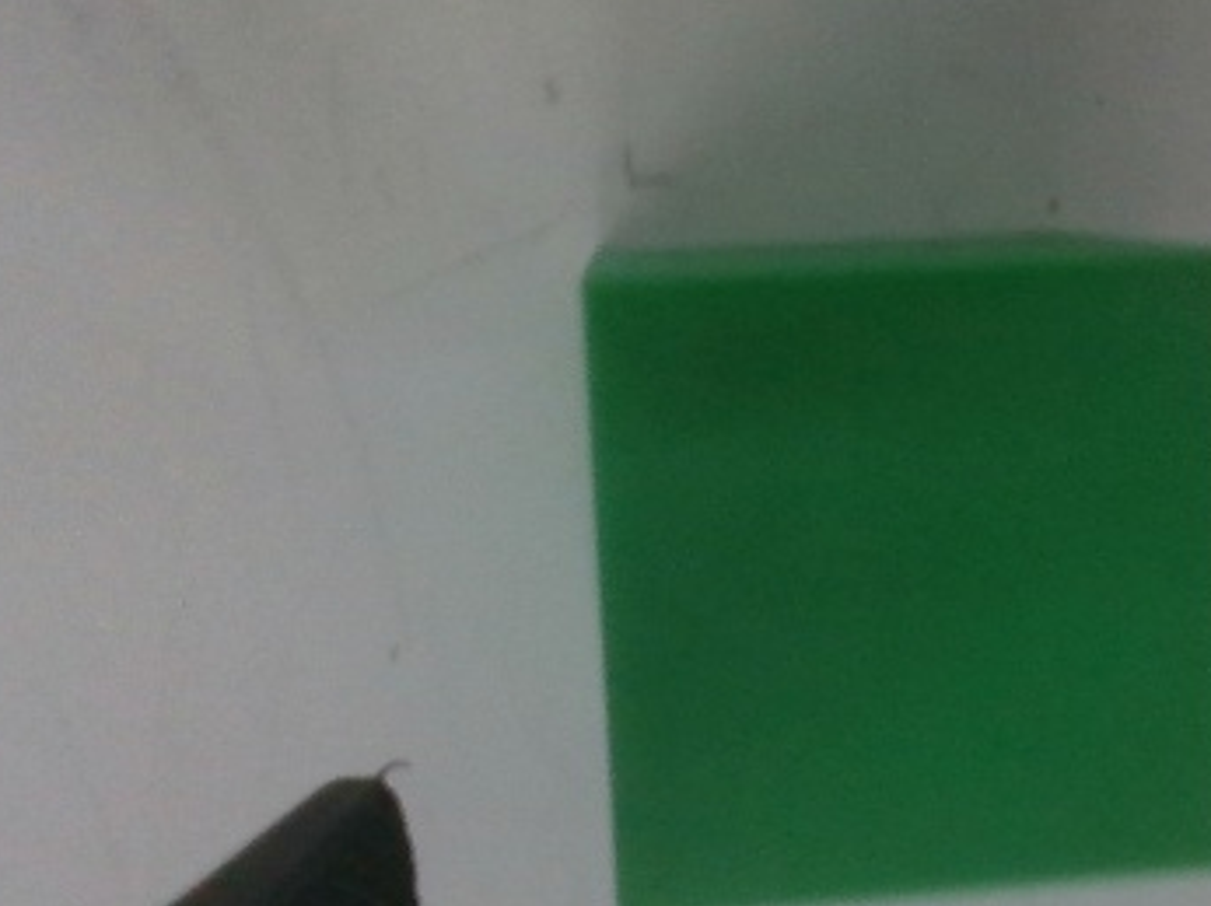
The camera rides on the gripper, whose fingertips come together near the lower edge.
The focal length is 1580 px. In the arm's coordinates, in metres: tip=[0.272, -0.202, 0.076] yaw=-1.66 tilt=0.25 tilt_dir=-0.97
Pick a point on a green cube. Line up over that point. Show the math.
Green cube: at (915, 568)
Spot straight below the gripper: (852, 806)
Offset right in the picture: about 0.006 m
Offset up in the picture: about 0.022 m
Picture right, in the arm's axes = (cos(yaw), sin(yaw)) = (cos(-1.66), sin(-1.66)) = (-0.089, -0.996)
Picture up, in the arm's axes = (-sin(yaw), cos(yaw)) = (0.996, -0.089)
Move = offset right * picture right + offset up * picture up = 0.006 * (-0.089, -0.996) + 0.022 * (0.996, -0.089) = (0.021, -0.008) m
Target = tip + move = (0.272, -0.202) + (0.021, -0.008) = (0.293, -0.210) m
Length of the move = sqrt(0.021^2 + (-0.008)^2) = 0.022 m
Lined up before moving (within 0.02 m)? 0.022 >= 0.02, so no
